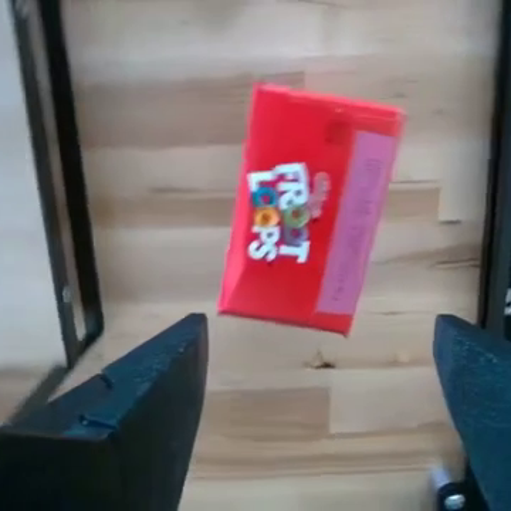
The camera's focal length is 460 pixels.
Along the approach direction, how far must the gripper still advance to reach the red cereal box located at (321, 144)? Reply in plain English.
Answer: Along the tool axis, the red cereal box sits beyond the tool tip by 0.035 m.
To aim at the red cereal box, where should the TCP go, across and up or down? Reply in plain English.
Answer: Relative to where the gripper currently aims, the red cereal box lies 0.000 m to the left and 0.040 m up.
